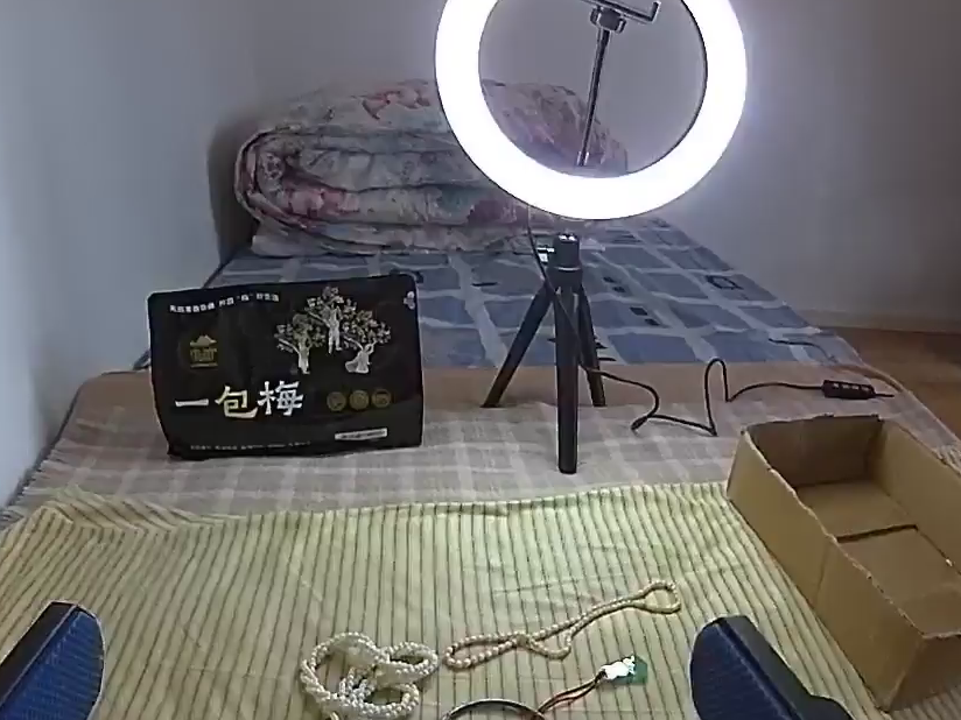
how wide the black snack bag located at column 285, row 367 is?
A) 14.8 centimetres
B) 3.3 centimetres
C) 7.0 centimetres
A) 14.8 centimetres

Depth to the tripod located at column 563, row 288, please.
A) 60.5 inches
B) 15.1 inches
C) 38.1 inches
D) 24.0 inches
D) 24.0 inches

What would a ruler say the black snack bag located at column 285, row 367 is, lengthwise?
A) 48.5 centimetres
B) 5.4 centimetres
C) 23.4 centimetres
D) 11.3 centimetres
C) 23.4 centimetres

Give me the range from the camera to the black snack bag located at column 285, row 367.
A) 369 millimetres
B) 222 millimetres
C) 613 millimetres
C) 613 millimetres

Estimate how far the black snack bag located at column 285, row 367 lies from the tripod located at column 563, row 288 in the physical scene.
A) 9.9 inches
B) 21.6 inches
A) 9.9 inches

